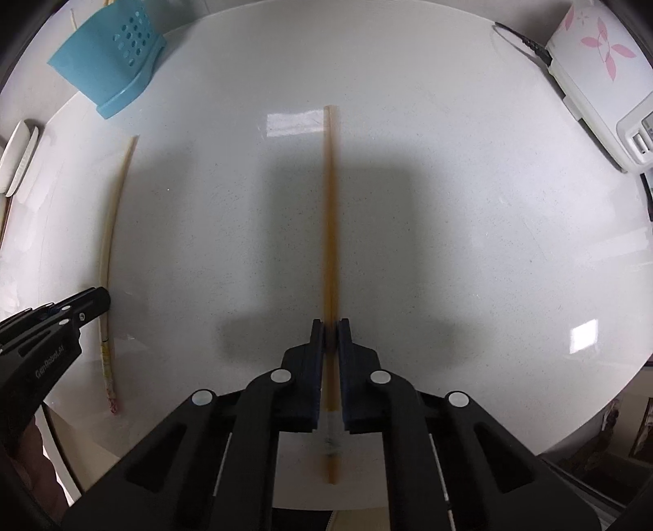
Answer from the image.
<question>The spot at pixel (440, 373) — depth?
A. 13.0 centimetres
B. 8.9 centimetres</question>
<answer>A</answer>
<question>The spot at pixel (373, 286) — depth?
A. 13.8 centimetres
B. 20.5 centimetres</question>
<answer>A</answer>
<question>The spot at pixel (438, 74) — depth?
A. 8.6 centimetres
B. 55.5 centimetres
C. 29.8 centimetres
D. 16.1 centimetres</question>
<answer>D</answer>
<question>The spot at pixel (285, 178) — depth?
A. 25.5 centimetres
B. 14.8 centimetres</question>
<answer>B</answer>
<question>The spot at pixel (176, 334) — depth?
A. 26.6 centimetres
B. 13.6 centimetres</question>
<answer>B</answer>
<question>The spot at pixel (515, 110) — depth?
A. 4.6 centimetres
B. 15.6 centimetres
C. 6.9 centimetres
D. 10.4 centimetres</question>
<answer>B</answer>
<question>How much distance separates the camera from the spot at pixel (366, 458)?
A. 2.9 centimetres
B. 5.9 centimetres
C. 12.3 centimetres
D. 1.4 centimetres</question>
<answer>C</answer>
